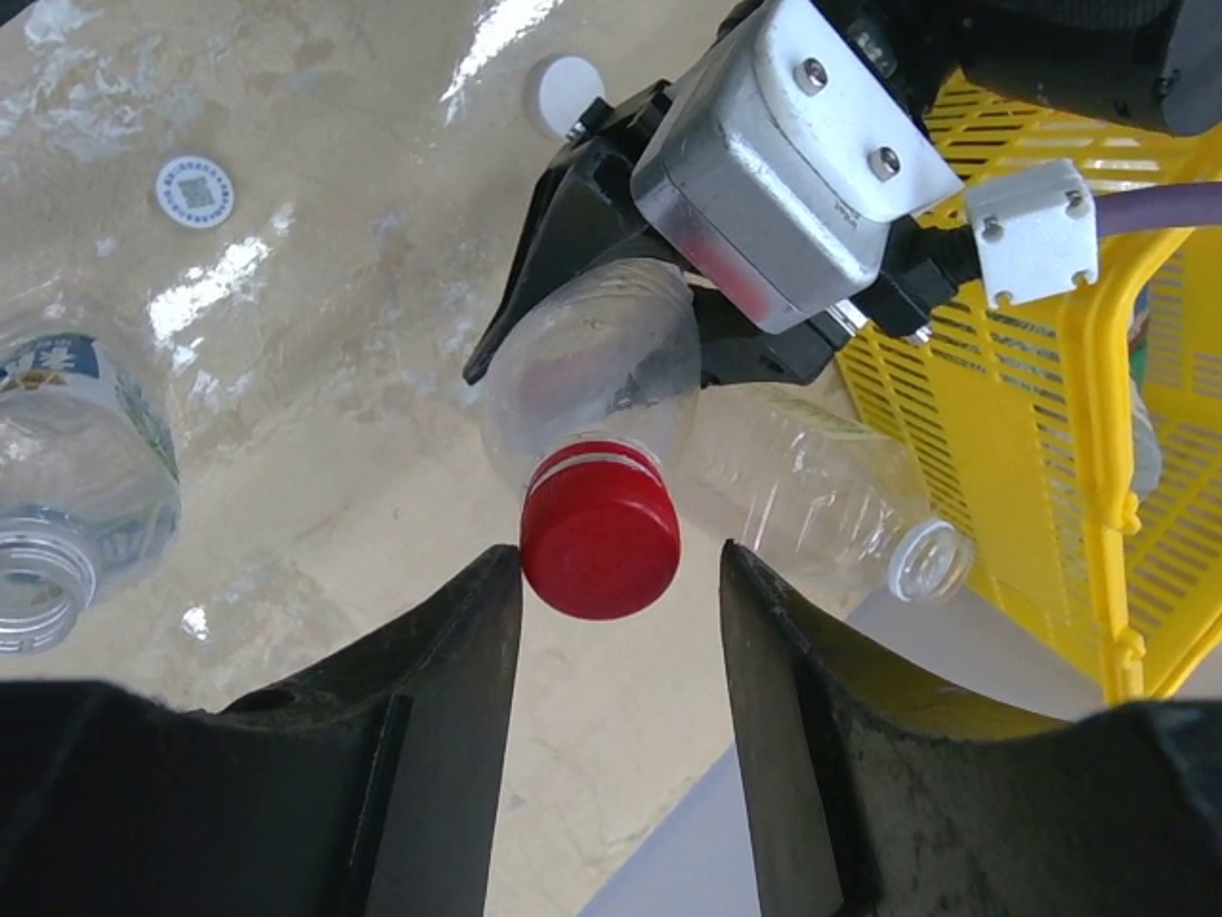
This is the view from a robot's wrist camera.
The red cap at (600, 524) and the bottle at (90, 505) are 16 centimetres apart.
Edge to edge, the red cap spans 3 centimetres.
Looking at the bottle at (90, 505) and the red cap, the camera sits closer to the red cap.
